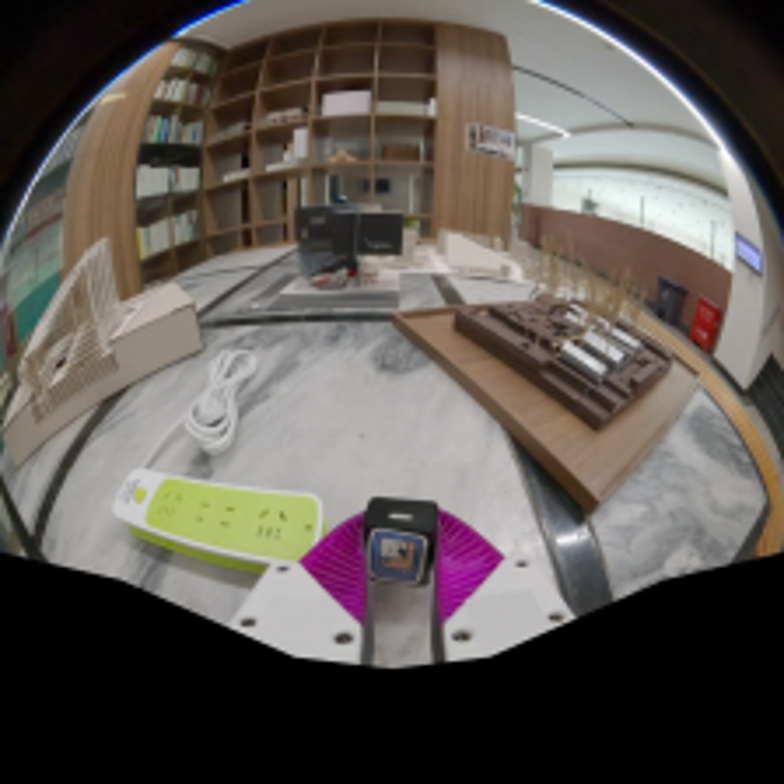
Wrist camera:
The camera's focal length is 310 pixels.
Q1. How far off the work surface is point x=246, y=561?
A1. ~2.5 cm

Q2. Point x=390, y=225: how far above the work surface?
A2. ~16.2 cm

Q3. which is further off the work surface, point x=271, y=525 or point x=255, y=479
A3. point x=271, y=525

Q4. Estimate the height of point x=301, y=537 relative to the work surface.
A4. ~3.2 cm

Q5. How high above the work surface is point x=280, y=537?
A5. ~3.1 cm

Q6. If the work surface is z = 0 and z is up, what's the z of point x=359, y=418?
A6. ~0.0 cm

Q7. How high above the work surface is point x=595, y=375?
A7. ~4.0 cm

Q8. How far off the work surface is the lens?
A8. ~21.0 cm

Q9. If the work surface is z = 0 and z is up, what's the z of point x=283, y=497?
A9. ~3.1 cm

